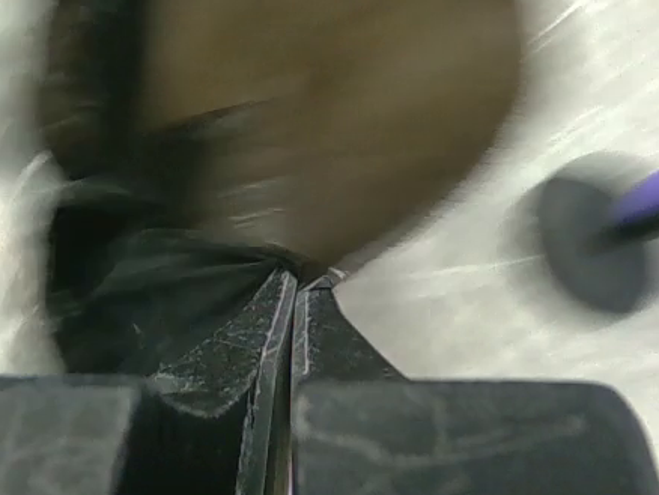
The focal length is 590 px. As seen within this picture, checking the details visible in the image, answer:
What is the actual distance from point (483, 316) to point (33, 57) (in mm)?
367

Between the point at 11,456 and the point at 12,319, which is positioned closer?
the point at 11,456

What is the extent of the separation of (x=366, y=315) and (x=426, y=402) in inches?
14.95

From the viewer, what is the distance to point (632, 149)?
0.473m

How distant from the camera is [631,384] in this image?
1.428 ft

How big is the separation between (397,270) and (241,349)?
33.6cm

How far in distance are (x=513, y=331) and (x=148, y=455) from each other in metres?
0.418

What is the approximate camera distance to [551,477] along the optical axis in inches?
1.23

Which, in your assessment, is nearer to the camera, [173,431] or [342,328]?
[173,431]

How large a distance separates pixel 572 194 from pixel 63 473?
45.6 centimetres

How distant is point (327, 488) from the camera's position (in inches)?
1.22

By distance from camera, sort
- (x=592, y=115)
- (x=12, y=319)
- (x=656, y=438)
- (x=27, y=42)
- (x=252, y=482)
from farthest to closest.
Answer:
1. (x=592, y=115)
2. (x=656, y=438)
3. (x=27, y=42)
4. (x=12, y=319)
5. (x=252, y=482)

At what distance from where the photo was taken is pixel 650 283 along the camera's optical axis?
45.3cm

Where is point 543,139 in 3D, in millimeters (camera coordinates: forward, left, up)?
(461, -169, 85)

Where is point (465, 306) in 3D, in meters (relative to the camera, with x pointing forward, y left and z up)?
(0.425, -0.096, -0.041)

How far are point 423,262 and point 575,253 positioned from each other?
4.36 inches

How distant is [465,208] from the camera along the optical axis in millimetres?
438

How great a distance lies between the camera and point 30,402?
1.32 inches

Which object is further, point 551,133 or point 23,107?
point 551,133

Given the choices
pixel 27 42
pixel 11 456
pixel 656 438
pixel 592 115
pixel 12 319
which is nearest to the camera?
pixel 11 456

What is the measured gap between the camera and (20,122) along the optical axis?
0.394m

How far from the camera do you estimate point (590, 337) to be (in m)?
0.436

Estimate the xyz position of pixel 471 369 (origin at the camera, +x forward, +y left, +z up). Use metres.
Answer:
(0.417, -0.098, -0.083)
